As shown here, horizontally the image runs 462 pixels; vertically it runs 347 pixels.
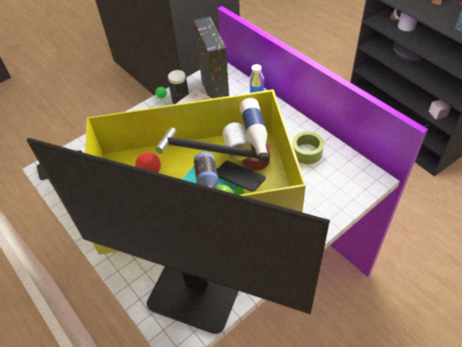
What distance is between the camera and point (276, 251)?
34.98 inches

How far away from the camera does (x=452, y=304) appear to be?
6.018 feet

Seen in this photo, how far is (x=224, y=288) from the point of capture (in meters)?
1.217

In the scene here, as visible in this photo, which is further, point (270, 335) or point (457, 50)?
point (457, 50)

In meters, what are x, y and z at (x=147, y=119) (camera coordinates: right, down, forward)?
(-0.270, -0.174, 1.479)

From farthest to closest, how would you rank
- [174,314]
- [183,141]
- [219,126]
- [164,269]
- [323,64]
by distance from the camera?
[323,64]
[219,126]
[183,141]
[164,269]
[174,314]

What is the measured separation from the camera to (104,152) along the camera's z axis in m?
1.559

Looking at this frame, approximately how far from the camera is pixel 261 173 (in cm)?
147.3

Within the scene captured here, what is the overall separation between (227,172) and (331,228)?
0.350 m

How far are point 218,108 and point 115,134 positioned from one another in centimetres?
35.2

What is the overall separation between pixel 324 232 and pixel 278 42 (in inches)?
37.74

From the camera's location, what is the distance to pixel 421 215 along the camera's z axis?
210.9 cm

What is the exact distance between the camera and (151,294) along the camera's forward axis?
47.95 inches

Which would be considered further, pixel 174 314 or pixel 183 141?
pixel 183 141

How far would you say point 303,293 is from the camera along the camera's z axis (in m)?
0.982

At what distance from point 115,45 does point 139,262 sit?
1.884 meters

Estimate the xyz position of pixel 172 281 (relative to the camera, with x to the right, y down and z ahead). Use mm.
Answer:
(-158, 293, 1239)

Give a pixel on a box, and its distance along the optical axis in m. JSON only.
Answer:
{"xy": [211, 58], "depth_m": 1.490}

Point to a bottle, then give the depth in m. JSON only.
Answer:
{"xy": [255, 127], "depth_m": 1.360}
